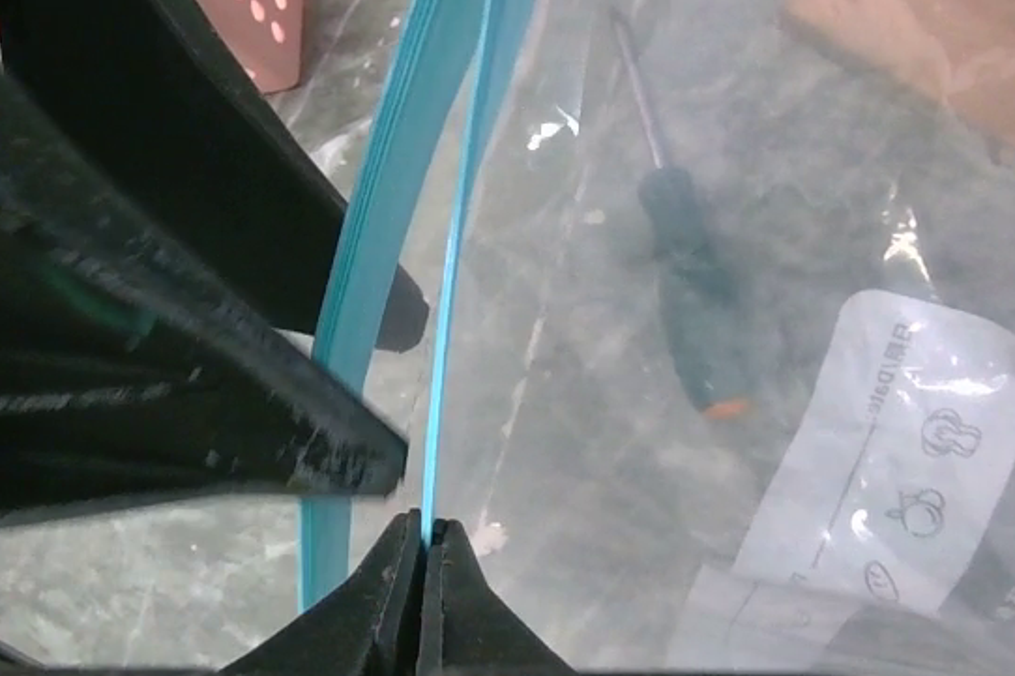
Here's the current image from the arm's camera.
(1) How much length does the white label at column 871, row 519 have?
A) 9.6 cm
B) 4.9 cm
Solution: A
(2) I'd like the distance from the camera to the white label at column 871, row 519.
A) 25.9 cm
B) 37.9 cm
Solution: A
